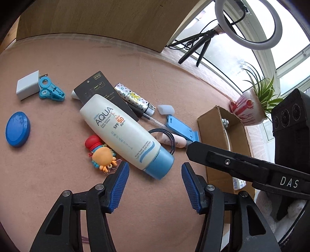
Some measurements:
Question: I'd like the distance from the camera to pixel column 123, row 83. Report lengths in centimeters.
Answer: 21

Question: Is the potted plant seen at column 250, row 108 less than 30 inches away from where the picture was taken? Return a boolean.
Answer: true

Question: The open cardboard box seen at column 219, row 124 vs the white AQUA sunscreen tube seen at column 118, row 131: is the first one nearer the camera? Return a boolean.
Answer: false

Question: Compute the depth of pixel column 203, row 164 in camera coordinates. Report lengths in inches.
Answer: 4

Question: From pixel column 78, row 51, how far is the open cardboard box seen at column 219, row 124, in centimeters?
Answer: 34

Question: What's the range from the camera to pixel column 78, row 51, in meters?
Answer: 0.18

